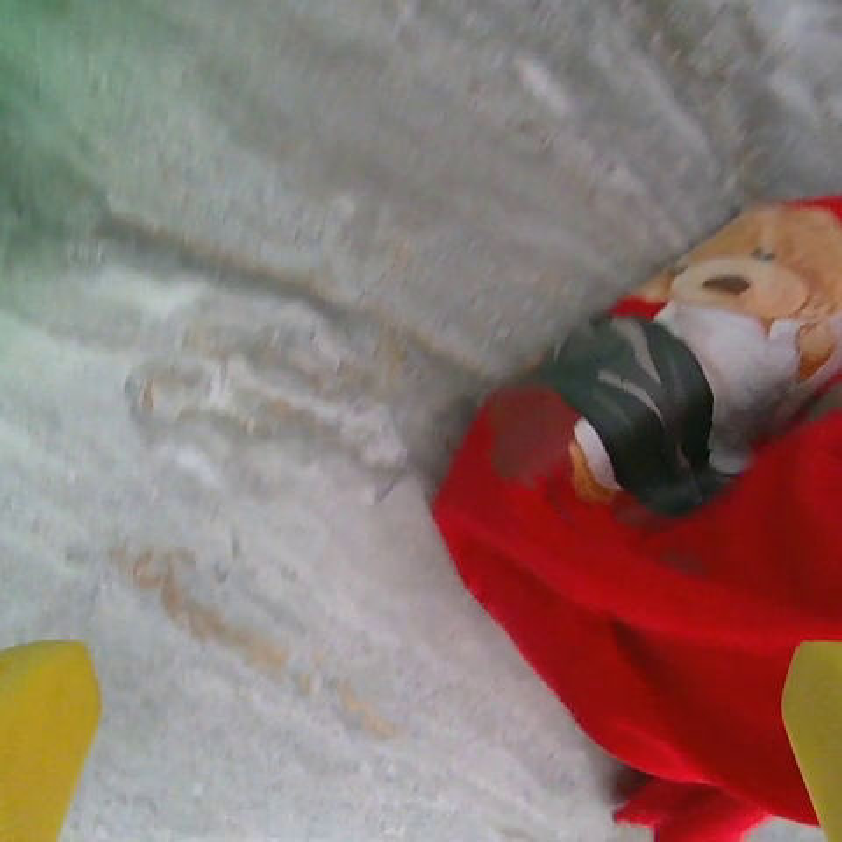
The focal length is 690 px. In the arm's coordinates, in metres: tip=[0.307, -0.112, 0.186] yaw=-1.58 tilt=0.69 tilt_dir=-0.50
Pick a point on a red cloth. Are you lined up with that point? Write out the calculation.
Red cloth: at (663, 632)
Spot straight below the gripper: (271, 587)
Gap right in the image ≈ 0.087 m
Gap up in the image ≈ -0.007 m
Image right, in the arm's axes = (cos(yaw), sin(yaw)) = (cos(-1.58), sin(-1.58)) = (-0.009, -1.000)
Image up, in the arm's axes = (-sin(yaw), cos(yaw)) = (1.000, -0.009)
Move = gap right × image right + gap up × image up = 0.087 × (-0.009, -1.000) + (-0.007) × (1.000, -0.009) = (-0.008, -0.087) m
Goal = tip + move = (0.307, -0.112) + (-0.008, -0.087) = (0.299, -0.199) m
Distance to move = √((-0.008)² + (-0.087)²) = 0.087 m
Lined up (within 0.02 m)? 0.087 ≥ 0.02, so no
